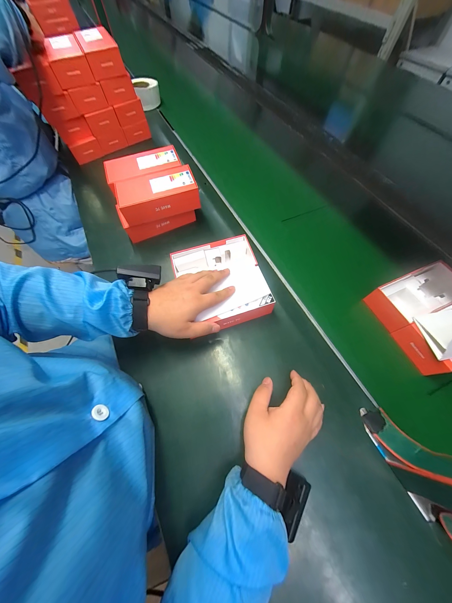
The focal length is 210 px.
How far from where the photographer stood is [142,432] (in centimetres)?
28.0

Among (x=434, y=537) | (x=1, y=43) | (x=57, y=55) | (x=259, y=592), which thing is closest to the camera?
(x=259, y=592)

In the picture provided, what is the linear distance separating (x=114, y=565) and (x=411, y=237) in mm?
1902

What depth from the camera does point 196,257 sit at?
49.3 cm

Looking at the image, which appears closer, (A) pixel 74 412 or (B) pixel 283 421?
(A) pixel 74 412

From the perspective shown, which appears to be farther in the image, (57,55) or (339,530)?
(57,55)

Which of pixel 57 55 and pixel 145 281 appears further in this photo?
pixel 57 55

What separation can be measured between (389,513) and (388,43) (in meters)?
2.903

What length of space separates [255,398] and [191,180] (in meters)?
0.486

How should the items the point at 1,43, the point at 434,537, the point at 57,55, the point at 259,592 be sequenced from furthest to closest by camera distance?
the point at 57,55
the point at 1,43
the point at 434,537
the point at 259,592

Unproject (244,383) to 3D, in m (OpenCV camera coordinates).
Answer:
(0.035, 0.154, 0.393)

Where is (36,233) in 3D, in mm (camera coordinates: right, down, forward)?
(-665, -240, 734)

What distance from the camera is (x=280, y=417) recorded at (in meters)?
0.303

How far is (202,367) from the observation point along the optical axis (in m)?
0.413

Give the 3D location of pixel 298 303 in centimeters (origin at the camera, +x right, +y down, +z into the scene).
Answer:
(16.6, 0.4, 47.5)

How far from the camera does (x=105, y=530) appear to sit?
0.574 feet

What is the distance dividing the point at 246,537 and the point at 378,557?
0.686ft

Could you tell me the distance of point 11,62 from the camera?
0.427 meters

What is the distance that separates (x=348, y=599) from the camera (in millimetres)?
274

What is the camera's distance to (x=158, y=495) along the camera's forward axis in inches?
13.04

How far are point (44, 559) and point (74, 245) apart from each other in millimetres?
849

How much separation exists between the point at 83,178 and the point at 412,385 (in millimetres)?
1122

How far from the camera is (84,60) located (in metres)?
0.553
